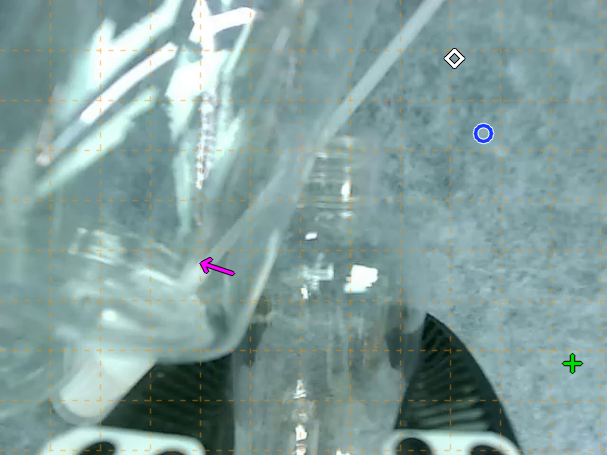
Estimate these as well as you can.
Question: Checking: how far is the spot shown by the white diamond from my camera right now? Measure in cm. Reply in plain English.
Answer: That's 10.0 cm.

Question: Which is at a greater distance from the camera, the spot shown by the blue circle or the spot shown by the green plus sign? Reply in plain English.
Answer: the spot shown by the green plus sign

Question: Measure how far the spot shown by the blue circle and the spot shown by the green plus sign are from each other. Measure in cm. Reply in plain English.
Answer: Best guess: 8.0 cm.

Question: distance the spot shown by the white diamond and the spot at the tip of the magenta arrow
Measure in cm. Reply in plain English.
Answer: Around 8.3 cm, point to point.

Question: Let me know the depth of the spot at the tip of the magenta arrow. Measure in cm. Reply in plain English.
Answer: It's 11.9 cm away.

